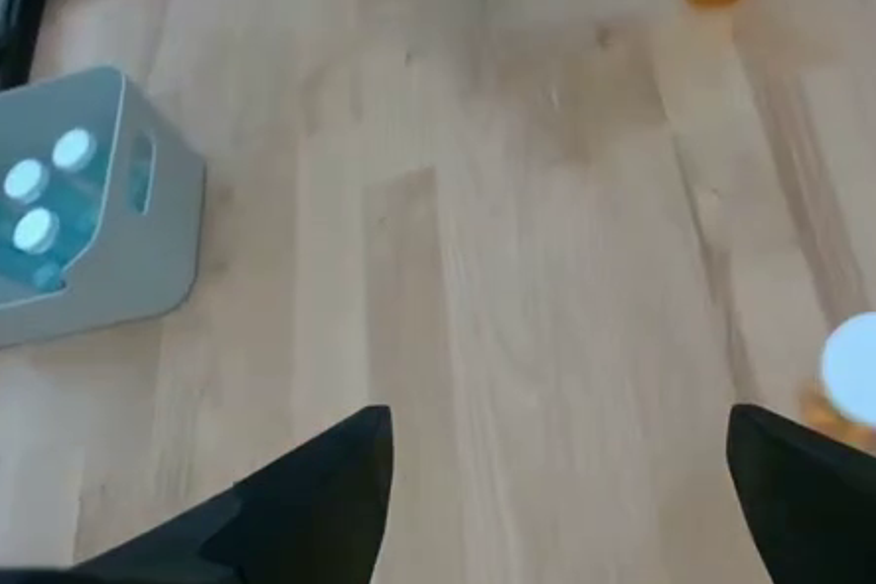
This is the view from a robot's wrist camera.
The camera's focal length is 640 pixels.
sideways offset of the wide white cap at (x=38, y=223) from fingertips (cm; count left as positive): 28.3
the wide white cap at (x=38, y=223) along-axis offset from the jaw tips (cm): 26.8
